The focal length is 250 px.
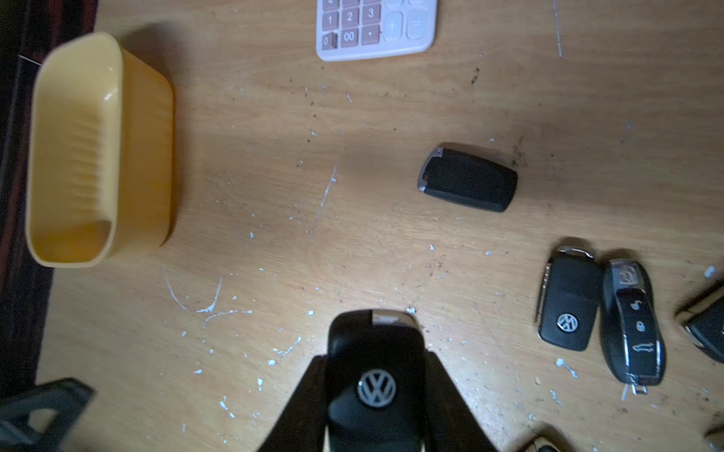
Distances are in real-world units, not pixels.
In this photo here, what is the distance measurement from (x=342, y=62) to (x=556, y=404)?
343 millimetres

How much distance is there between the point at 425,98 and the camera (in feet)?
0.782

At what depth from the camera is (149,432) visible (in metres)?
0.318

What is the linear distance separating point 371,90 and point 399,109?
0.120 feet

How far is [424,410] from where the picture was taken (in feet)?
0.251

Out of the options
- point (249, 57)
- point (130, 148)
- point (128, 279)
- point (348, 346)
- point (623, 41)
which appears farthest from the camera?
point (128, 279)

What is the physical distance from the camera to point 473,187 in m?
0.205

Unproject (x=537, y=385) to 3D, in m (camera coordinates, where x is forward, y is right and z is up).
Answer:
(0.199, 0.134, -0.119)

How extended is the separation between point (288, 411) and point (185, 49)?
43.5 cm

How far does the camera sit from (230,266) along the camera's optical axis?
0.295 meters

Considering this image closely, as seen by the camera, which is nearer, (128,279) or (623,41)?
(623,41)

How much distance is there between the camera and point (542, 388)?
0.198 metres

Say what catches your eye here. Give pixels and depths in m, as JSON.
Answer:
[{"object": "black car key", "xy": [376, 385], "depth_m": 0.074}, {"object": "box", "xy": [144, 156], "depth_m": 0.283}]

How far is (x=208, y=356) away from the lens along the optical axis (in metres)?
0.297

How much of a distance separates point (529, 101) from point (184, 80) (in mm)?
404

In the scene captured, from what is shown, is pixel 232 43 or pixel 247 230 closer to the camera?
pixel 247 230

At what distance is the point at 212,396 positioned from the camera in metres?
0.292

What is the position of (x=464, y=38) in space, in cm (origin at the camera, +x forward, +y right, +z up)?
(23.1, 8.9, 15.8)
